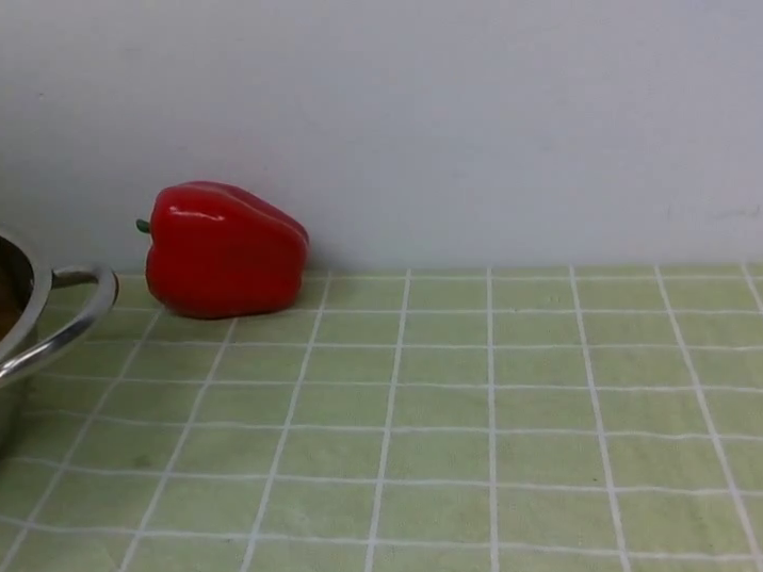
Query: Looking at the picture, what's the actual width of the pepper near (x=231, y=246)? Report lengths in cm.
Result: It's about 7.7 cm across.
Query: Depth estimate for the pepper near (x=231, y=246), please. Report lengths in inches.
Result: 17.9 in.
